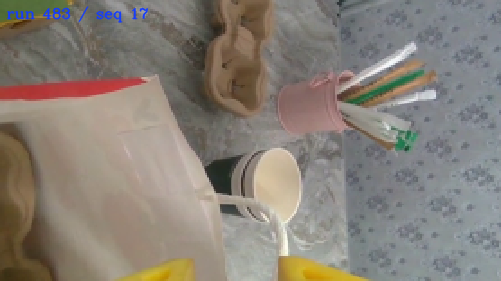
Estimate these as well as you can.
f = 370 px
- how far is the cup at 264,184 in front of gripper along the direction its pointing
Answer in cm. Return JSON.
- {"result_cm": 34.1}
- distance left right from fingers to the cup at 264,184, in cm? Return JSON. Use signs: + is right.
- {"right_cm": 4.1}
